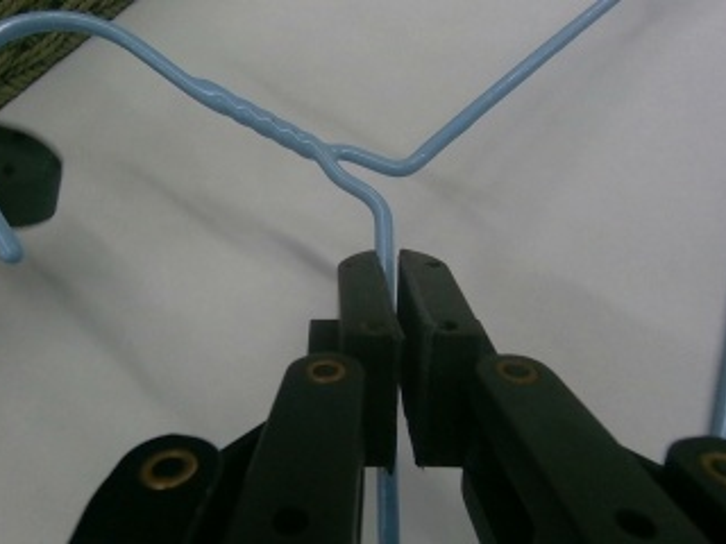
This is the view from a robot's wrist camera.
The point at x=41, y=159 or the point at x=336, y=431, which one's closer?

the point at x=336, y=431

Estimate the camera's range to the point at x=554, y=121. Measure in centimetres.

16.8 centimeters

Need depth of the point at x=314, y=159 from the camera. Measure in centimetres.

17.3 centimeters

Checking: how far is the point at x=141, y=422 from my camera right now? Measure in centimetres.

14.8 centimeters

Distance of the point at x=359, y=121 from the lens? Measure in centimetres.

18.0 centimeters

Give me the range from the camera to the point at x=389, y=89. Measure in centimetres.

18.4 centimeters

